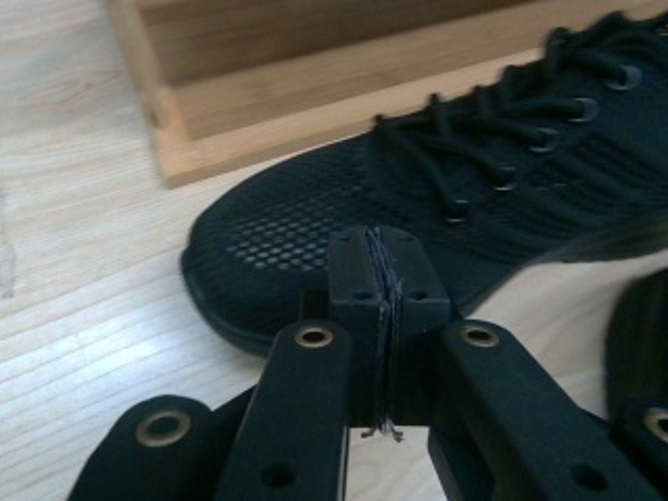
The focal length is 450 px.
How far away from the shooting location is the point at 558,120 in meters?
0.155

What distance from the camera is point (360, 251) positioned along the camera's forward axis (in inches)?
3.98

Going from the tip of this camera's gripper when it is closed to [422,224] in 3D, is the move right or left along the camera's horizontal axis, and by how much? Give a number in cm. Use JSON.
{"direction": "right", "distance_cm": 2.3}

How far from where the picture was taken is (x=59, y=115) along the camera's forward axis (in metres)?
0.271

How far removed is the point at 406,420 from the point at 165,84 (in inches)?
10.53

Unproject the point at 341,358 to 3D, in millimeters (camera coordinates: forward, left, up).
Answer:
(69, -1, -16)

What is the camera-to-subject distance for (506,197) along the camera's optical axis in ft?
0.525

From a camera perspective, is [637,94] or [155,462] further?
[637,94]

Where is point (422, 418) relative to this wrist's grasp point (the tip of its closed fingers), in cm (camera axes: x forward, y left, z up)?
(-2.7, -0.9, -2.4)

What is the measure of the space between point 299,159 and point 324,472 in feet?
0.499

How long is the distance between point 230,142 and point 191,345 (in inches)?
4.60

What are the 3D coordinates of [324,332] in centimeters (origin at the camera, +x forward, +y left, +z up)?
(7.6, 0.2, -1.4)

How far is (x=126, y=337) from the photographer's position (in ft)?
0.660

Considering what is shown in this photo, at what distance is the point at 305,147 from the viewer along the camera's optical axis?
0.265 m

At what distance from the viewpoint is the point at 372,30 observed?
0.328 metres

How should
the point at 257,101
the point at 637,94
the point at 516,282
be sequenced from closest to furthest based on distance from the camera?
the point at 637,94, the point at 516,282, the point at 257,101

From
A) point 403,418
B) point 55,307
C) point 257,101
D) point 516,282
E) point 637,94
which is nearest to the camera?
point 403,418

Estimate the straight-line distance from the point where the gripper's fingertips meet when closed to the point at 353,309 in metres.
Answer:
0.032

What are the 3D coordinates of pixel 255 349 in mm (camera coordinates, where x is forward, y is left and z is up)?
(173, 30, -38)

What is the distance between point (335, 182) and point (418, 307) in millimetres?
98

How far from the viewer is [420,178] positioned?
0.159 metres

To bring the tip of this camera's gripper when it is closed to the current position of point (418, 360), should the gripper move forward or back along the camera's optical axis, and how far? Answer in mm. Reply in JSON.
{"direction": "back", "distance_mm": 30}

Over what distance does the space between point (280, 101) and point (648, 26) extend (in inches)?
7.42

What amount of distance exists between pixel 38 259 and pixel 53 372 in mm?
61

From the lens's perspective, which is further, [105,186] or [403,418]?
[105,186]

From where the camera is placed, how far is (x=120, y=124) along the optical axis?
0.271m

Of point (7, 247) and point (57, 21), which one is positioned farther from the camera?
point (57, 21)
